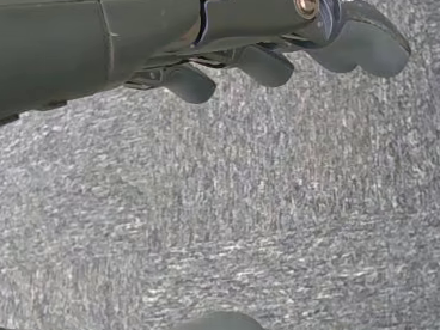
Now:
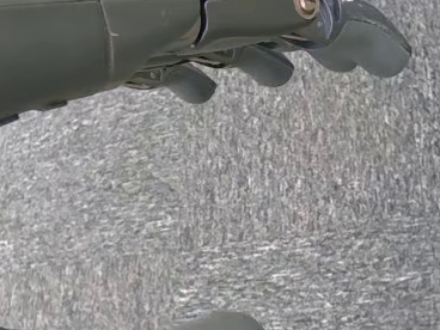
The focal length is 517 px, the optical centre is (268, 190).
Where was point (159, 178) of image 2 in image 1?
[128, 182]
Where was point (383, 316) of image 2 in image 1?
[341, 310]
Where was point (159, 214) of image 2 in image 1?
[128, 217]
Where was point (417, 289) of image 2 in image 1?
[373, 284]
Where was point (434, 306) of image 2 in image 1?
[389, 299]
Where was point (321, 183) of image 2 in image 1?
[282, 184]
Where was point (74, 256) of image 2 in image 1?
[45, 260]
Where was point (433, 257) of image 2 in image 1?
[387, 253]
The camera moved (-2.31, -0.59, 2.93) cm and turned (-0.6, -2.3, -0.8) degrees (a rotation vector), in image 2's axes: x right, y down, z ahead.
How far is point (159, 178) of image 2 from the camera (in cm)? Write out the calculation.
Same point in image 1: (128, 182)
Lens distortion: small
With the camera's turn undone = (128, 182) rotated by (0.6, 2.3, 0.8) degrees = (150, 175)
Shift in x = 150 - 159 = -9 px, too small to triangulate
Estimated depth ≈ 88.5 cm
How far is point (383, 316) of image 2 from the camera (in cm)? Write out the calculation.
Same point in image 1: (341, 310)
Lens distortion: small
With the camera's turn undone = (341, 310) rotated by (0.6, 2.3, 0.8) degrees = (360, 306)
Shift in x = 360 - 383 = -23 px
Pixels from centre = 360 - 268 = 92 px
Depth = (focal length × move right - pixels from centre × move ahead) / shift = (517 × (-2.31) - 92 × 2.93) / (-23) = (-1194.27 - 269.56) / (-23) = -1463.83 / (-23) = 63.6 cm
